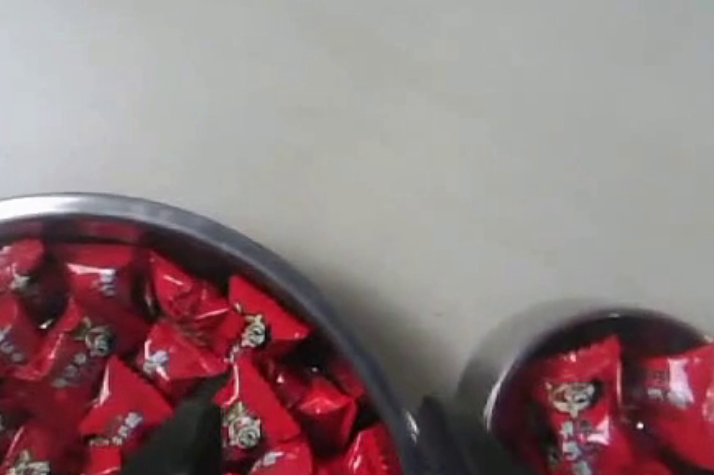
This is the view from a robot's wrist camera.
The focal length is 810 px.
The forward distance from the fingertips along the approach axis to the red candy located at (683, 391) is 2.5 inches.
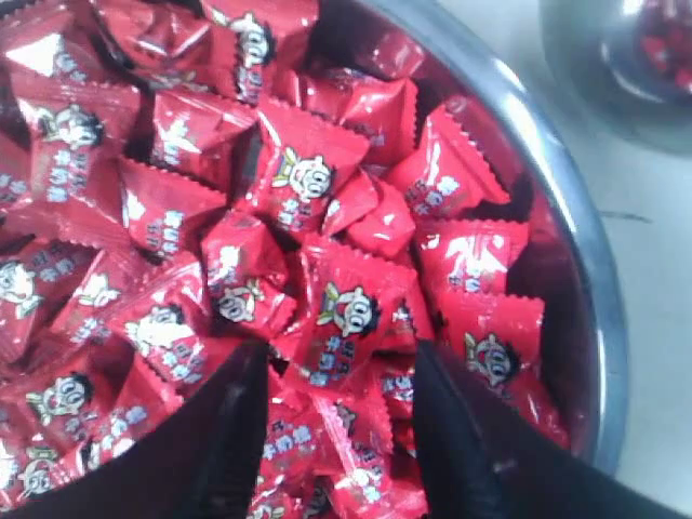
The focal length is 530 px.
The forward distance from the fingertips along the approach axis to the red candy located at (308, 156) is 1.3 inches.
